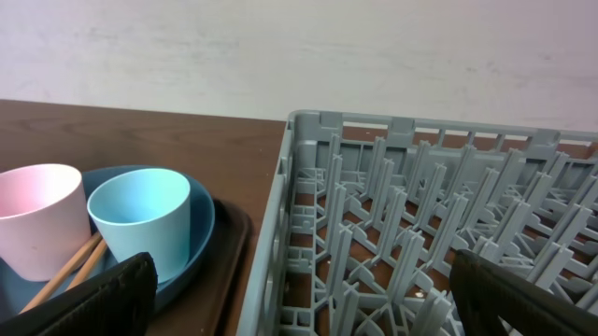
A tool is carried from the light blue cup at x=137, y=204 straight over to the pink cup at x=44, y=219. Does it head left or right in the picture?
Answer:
Left.
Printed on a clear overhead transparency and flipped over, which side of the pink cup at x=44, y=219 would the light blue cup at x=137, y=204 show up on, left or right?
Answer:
Left.
